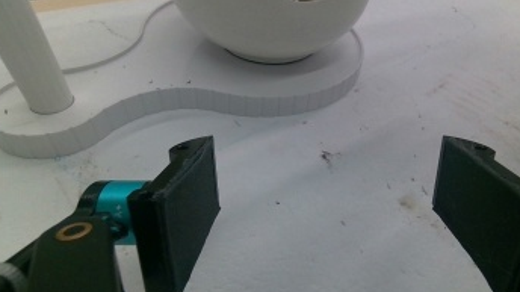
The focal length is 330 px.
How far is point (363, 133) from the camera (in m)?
0.211
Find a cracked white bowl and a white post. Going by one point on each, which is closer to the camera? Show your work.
Cracked white bowl: at (272, 14), depth ≈ 17.8 cm
White post: at (6, 17), depth ≈ 13.8 cm
Compare the depths: 13.8 < 17.8
Closer: white post
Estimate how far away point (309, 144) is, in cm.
19.8
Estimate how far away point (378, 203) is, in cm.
17.4
